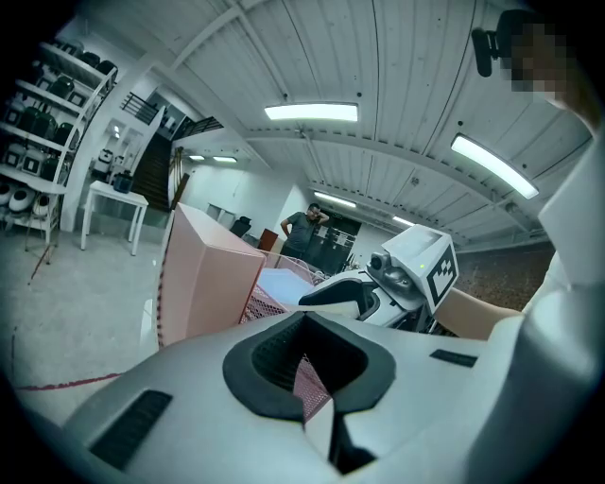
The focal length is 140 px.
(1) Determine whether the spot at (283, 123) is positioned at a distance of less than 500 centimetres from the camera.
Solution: Yes.
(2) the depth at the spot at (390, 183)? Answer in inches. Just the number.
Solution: 101.8
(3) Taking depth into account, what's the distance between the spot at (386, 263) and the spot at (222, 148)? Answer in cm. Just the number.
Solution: 540.7
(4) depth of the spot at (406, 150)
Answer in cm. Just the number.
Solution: 158.6
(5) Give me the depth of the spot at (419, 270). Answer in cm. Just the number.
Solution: 12.6
